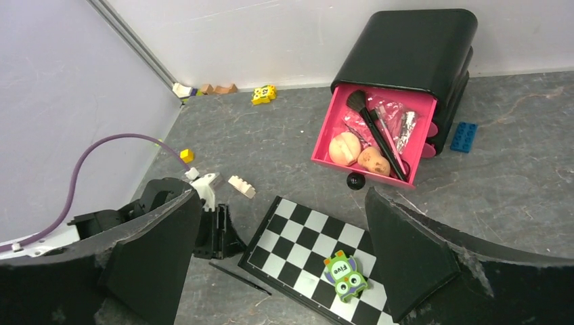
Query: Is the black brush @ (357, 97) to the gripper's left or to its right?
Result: Right
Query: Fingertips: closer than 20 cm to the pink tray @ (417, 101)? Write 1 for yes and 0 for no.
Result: 0
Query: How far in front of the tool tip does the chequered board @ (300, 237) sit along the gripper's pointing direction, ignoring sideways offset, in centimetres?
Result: 15.5 cm
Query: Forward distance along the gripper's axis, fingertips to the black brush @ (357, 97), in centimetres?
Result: 33.9 cm
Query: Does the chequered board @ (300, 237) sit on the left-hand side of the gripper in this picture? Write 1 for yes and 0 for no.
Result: 0
